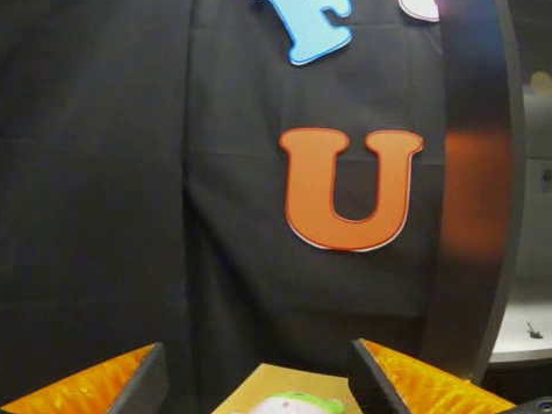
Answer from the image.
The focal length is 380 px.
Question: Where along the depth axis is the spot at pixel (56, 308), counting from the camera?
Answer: About 60.3 centimeters.

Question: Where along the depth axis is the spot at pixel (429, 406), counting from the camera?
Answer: About 9.3 centimeters.

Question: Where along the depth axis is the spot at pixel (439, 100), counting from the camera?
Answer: About 71.2 centimeters.

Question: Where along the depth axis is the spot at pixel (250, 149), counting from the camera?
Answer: About 81.1 centimeters.

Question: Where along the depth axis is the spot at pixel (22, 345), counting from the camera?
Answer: About 54.6 centimeters.

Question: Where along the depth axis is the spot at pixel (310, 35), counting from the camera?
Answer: About 78.0 centimeters.

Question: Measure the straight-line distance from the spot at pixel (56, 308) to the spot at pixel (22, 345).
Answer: About 12.1 centimeters.

